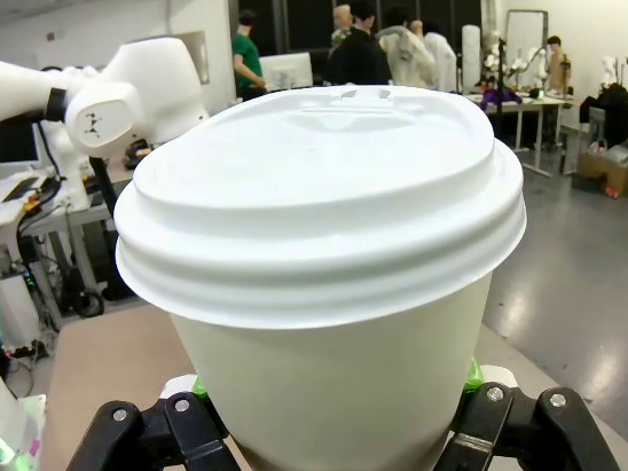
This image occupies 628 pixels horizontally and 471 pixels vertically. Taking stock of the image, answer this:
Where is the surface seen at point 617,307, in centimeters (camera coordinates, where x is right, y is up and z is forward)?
(188.1, -45.7, 208.2)

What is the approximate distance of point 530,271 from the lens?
2585mm

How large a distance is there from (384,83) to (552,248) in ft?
5.937

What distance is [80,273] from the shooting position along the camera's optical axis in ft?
6.780

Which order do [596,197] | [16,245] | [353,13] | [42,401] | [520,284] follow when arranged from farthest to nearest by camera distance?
[596,197]
[353,13]
[520,284]
[16,245]
[42,401]

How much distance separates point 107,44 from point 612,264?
666.1 cm

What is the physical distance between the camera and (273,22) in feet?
19.317

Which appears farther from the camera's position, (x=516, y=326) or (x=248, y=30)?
(x=248, y=30)

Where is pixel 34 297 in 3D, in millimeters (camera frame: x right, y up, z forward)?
(-1700, -384, 2128)

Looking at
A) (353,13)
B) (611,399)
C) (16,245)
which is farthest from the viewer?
(353,13)

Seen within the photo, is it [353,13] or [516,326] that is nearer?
[516,326]

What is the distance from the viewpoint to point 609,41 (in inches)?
159.99

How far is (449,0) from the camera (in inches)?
253.27

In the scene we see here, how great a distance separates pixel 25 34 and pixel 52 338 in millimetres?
5140

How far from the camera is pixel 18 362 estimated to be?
1936 millimetres

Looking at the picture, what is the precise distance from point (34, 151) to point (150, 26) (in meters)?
3.999

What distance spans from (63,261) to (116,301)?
1.437ft

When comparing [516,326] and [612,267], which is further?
[612,267]

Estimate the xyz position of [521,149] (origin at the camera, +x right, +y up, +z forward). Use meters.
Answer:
(2.733, 1.121, 4.939)

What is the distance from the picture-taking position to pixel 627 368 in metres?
1.635

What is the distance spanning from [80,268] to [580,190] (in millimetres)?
4567

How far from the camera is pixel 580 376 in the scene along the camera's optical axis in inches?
65.75

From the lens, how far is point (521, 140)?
4.891 m
